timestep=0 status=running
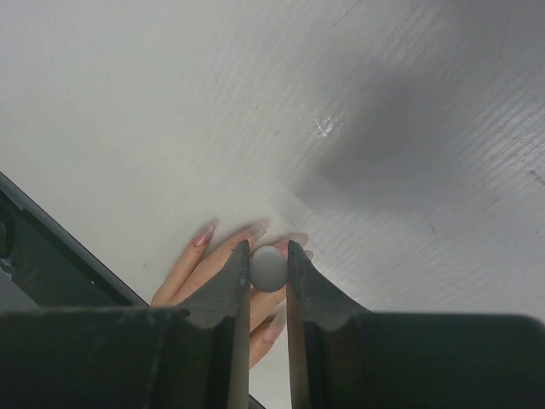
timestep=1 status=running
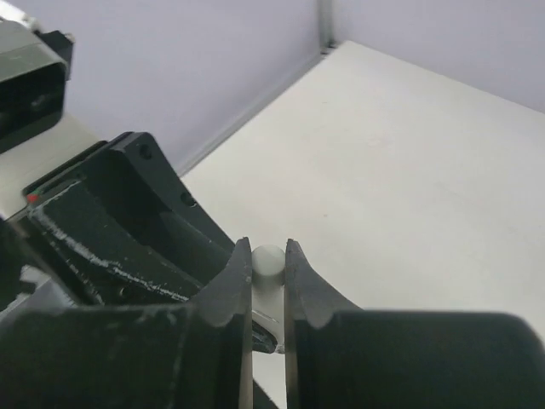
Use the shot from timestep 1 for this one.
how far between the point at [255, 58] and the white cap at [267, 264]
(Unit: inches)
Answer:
I get 28.8in.
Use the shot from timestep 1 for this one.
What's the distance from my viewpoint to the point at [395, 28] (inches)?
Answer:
Approximately 28.5in.
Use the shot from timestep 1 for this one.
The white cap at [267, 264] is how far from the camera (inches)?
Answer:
Approximately 5.2in.
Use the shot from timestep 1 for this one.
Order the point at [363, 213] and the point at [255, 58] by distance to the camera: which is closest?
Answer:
Looks like the point at [363, 213].
